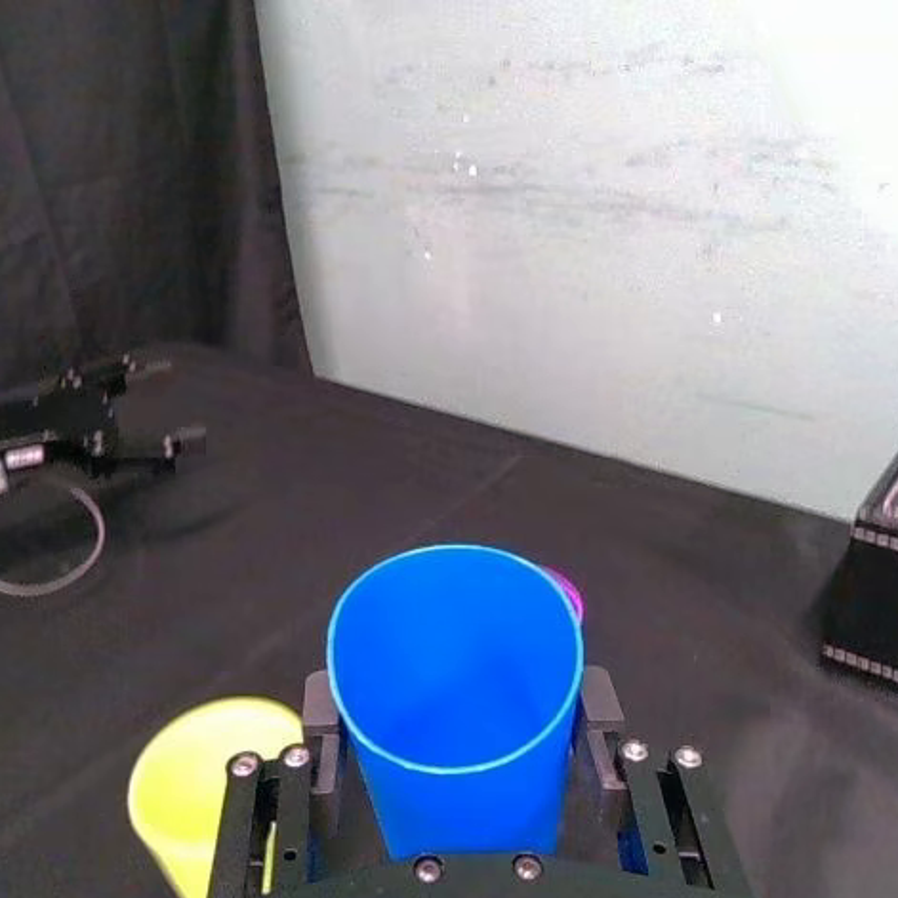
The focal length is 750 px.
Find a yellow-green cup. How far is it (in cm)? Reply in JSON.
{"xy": [178, 782], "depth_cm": 27.8}
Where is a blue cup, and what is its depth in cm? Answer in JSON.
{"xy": [452, 639], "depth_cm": 19.4}
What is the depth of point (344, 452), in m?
0.656
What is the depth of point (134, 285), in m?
0.932
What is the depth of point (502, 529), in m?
0.531
